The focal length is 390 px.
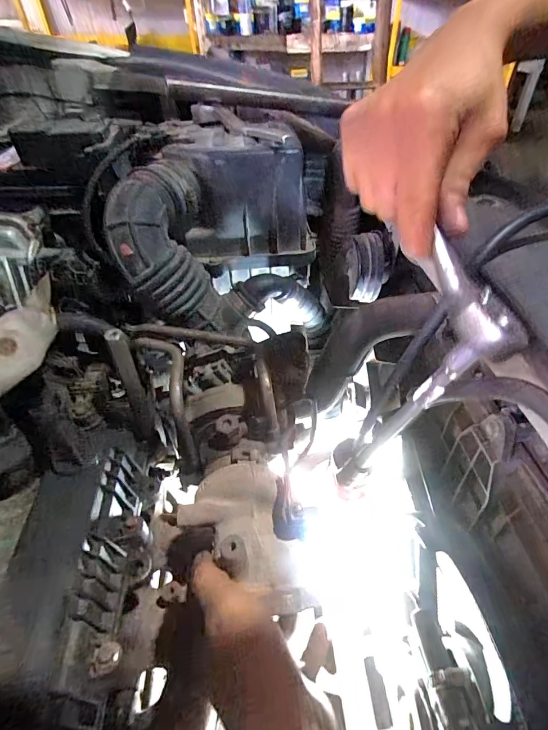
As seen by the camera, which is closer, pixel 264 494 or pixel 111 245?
pixel 264 494

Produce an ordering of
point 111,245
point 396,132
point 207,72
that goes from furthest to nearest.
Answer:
point 207,72 > point 111,245 > point 396,132

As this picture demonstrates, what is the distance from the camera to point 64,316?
42.2cm

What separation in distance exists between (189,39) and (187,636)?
8.738 feet

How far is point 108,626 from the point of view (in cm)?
29.1

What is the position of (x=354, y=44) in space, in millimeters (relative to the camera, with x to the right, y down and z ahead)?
(437, -1743, 1966)

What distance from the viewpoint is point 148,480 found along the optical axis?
0.38 meters

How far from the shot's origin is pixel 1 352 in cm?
25.8

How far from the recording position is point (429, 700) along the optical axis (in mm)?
358

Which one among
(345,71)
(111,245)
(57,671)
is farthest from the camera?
(345,71)

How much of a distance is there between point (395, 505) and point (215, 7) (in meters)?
2.39

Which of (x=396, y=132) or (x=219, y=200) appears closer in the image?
(x=396, y=132)

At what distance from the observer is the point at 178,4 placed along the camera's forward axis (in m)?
1.83

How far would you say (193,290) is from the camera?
422mm

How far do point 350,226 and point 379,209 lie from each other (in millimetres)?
309

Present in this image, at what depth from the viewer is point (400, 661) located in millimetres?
409

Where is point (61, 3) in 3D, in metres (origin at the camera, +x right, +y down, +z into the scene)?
(-1.059, -1.816, 1.890)

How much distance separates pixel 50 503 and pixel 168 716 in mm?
191

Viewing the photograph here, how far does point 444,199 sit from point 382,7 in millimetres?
2119

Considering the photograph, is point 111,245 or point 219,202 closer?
point 111,245

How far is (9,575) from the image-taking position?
28.8 centimetres

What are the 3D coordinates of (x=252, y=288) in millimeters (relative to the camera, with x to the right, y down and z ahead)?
(-24, -91, 452)

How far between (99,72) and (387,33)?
1.80 m
